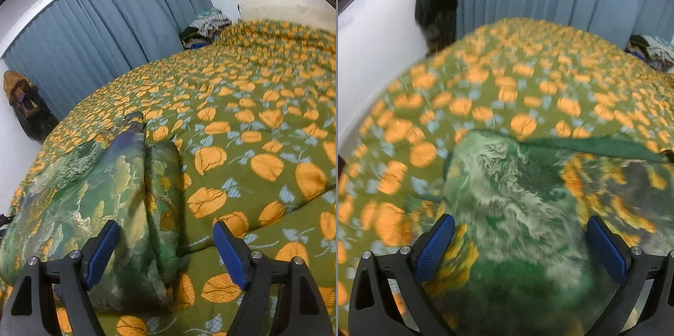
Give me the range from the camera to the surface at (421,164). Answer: about 161 mm
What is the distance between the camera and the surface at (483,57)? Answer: about 335 mm
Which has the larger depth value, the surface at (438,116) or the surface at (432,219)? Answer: the surface at (438,116)
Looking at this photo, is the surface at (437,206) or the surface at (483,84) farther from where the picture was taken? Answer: the surface at (483,84)
